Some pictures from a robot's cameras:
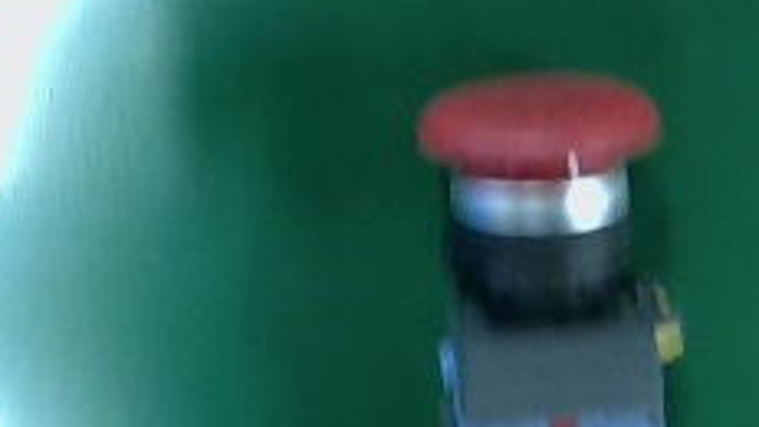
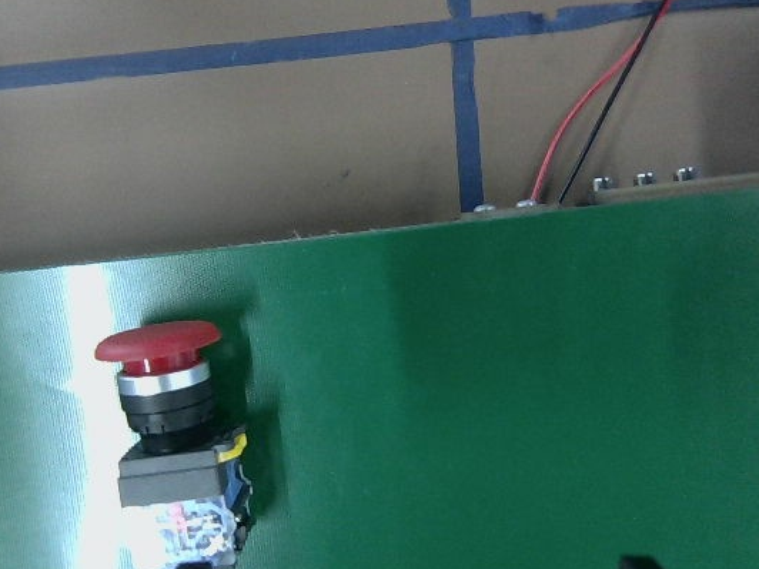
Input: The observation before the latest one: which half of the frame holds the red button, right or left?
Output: right
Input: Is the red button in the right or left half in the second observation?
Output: left
